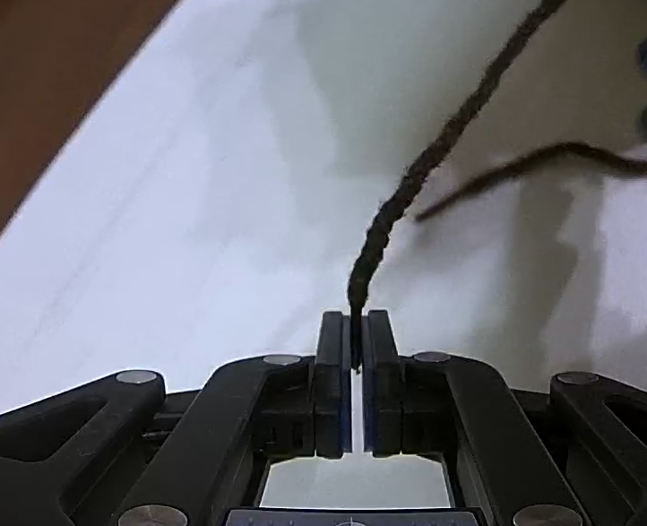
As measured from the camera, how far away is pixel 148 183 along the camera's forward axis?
0.298 metres

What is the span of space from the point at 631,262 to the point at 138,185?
0.698 feet

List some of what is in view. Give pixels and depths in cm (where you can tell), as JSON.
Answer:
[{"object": "white table", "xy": [168, 157], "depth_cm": 30.1}, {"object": "dark brown lace", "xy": [528, 30]}]

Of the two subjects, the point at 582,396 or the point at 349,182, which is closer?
the point at 582,396

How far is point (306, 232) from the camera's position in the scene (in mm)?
269

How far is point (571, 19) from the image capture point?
273 millimetres

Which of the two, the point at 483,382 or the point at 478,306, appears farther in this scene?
the point at 478,306

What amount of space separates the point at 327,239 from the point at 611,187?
113 millimetres

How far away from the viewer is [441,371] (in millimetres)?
101

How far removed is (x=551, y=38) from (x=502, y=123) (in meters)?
0.050

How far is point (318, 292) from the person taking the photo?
0.848ft

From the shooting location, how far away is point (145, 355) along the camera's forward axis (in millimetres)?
266

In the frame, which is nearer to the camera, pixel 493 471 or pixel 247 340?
pixel 493 471

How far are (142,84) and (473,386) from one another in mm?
275

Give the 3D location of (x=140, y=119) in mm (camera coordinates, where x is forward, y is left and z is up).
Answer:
(313, 89, 67)

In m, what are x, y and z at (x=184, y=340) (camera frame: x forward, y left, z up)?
(0.264, 0.055, -0.032)

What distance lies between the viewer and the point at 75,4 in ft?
4.862

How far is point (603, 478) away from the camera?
0.073 meters
